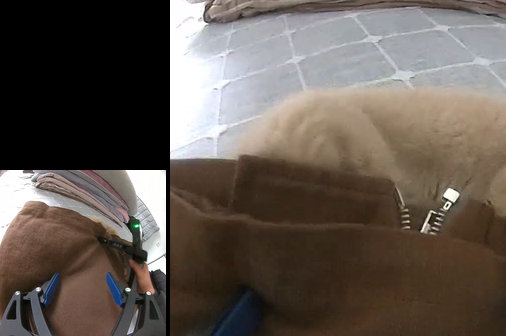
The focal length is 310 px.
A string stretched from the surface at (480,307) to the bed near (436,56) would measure 292 millimeters.
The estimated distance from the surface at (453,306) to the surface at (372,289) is 34 millimeters.
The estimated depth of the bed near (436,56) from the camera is 326 millimeters.
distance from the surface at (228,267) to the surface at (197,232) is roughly 21 millimeters
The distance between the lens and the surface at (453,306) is 110 millimeters.
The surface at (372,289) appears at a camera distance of 118 millimeters.
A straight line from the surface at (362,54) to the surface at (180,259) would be 293 millimeters long.
